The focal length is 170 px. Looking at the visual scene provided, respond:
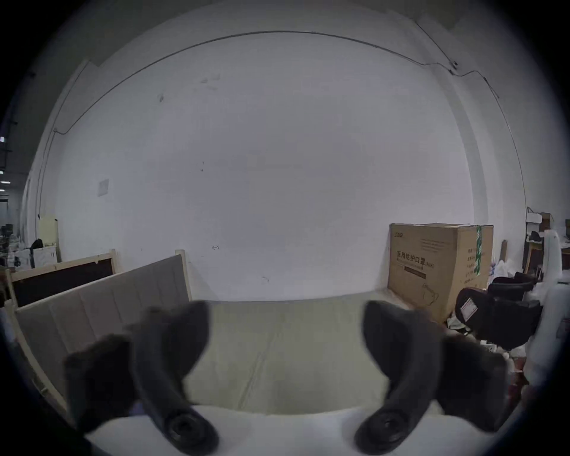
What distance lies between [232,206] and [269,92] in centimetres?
93.2

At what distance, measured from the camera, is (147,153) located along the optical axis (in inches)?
40.56

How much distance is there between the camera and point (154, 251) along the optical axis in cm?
106.8

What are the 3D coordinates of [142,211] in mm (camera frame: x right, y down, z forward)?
(-1164, -144, 1051)

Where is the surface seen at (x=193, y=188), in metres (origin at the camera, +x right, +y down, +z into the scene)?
(-0.648, -0.286, 1.055)

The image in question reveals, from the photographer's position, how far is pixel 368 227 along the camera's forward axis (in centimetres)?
109.3

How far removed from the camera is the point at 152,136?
1.023 metres

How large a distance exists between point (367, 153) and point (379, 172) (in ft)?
0.540

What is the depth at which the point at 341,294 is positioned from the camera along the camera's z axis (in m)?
1.105

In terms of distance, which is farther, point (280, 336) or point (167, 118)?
point (167, 118)

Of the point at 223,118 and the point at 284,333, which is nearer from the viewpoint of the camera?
the point at 284,333

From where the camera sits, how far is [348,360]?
48.9cm

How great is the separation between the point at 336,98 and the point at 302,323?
1.572 m

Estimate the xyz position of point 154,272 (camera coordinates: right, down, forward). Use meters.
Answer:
(-0.705, 0.238, 0.714)

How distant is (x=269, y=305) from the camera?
102.9 centimetres

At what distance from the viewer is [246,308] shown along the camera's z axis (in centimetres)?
98.7

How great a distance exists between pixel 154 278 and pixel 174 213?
53.3cm

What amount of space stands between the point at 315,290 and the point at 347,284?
0.233 m

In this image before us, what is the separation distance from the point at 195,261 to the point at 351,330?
1073 millimetres

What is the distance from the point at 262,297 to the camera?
3.601 feet

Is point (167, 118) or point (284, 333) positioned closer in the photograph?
point (284, 333)
